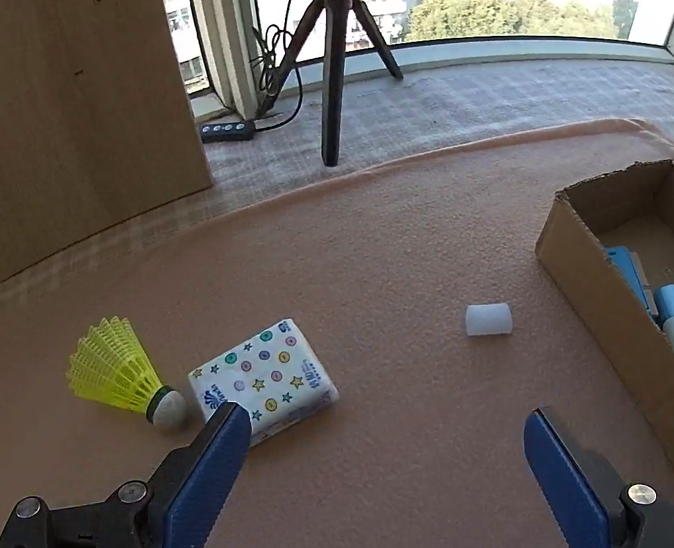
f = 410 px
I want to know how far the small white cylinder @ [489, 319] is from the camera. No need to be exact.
Measured from the camera, the small white cylinder @ [489, 319] is 25 cm away.
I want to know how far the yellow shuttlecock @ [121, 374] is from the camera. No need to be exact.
Measured from the camera, the yellow shuttlecock @ [121, 374] is 22 cm away.
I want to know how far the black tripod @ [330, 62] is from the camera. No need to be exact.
Measured from the camera, the black tripod @ [330, 62] is 34 cm away.
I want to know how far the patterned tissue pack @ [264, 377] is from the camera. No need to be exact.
Measured from the camera, the patterned tissue pack @ [264, 377] is 22 cm away.
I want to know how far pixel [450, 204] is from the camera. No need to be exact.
Measured from the camera, pixel [450, 204] is 33 cm away.
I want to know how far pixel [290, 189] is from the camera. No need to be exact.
Measured from the camera, pixel [290, 189] is 36 cm away.
